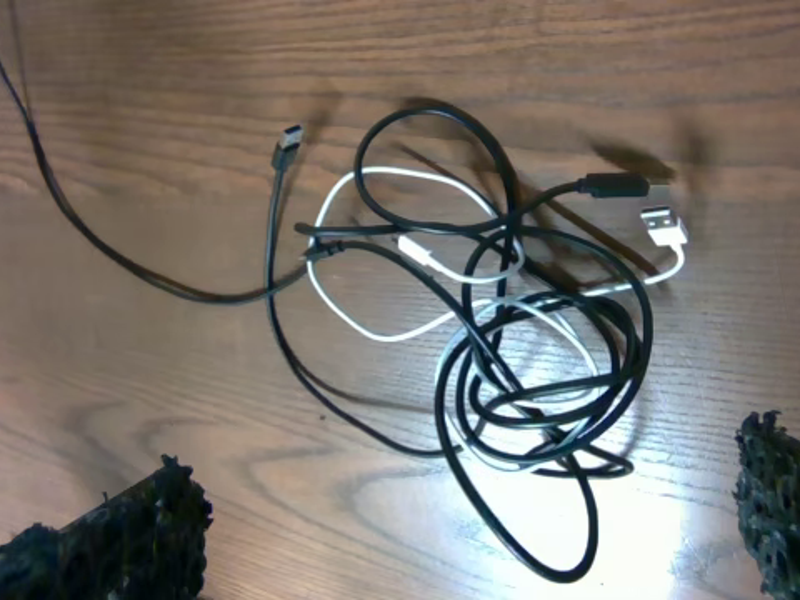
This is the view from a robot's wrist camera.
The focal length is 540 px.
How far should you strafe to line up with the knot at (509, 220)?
Right 1.3 inches.
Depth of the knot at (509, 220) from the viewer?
Approx. 11.8 inches.
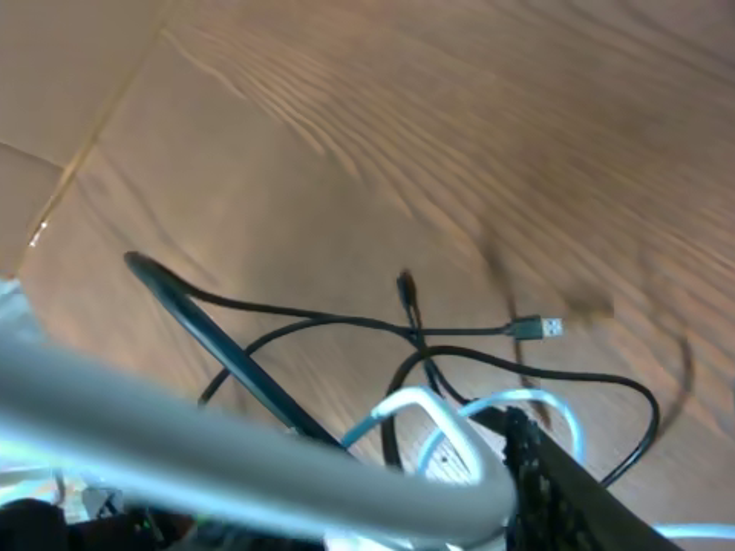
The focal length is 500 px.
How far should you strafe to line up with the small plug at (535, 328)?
Right 4.0 inches.
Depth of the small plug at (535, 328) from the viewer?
Approx. 13.9 inches.
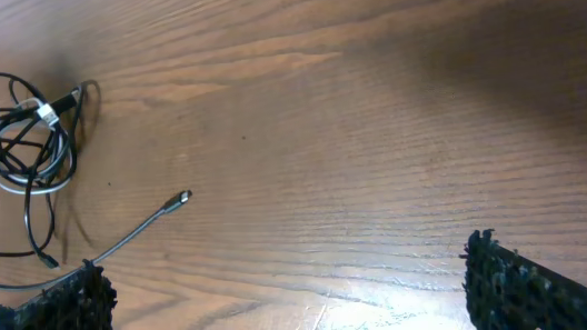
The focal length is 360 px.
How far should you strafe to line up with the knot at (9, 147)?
Left 11.2 inches.
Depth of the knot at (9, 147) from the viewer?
Approx. 15.1 inches.
